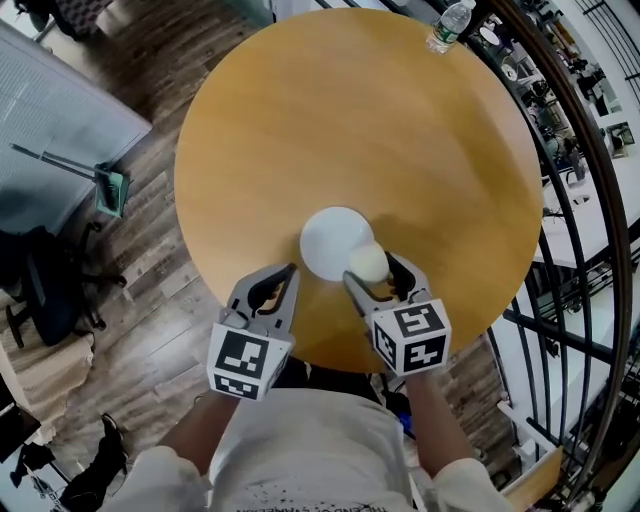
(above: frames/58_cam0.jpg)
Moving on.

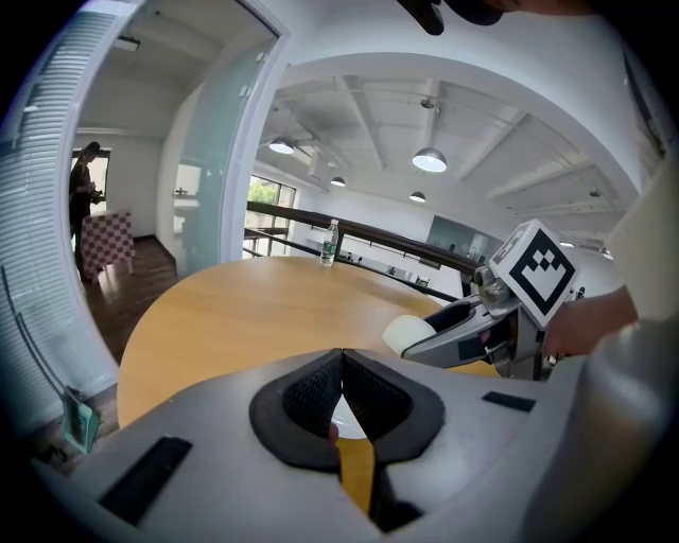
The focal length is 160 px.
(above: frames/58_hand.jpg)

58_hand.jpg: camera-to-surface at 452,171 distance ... 4163 mm
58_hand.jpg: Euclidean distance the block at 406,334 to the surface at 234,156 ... 1224 mm
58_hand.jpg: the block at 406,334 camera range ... 164 mm
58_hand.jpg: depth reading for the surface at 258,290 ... 441 mm
